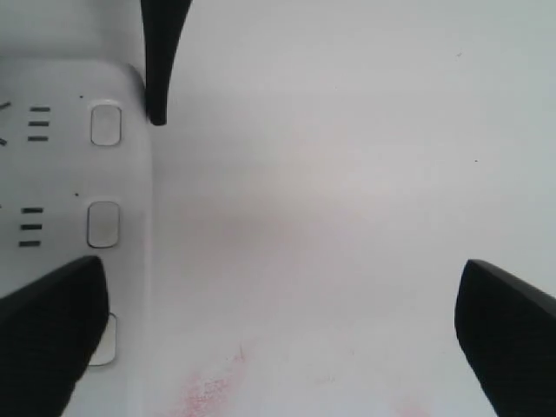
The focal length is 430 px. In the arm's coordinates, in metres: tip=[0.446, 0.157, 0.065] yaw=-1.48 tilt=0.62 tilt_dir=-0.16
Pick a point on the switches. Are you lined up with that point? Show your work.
Switches: at (104, 224)
Where the gripper would land if it went straight down: (245, 306)
Error right in the image ≈ -0.059 m
Error up in the image ≈ 0.031 m
Image right, in the arm's axes = (cos(yaw), sin(yaw)) = (cos(-1.48), sin(-1.48)) = (0.091, -0.996)
Image up, in the arm's axes = (-sin(yaw), cos(yaw)) = (0.996, 0.091)
Move = error right × image right + error up × image up = -0.059 × (0.091, -0.996) + 0.031 × (0.996, 0.091) = (0.026, 0.062) m
Target = tip + move = (0.446, 0.157) + (0.026, 0.062) = (0.472, 0.219) m
Length of the move = √(0.026² + 0.062²) = 0.067 m
Lined up (within 0.02 m)? 0.067 ≥ 0.02, so no
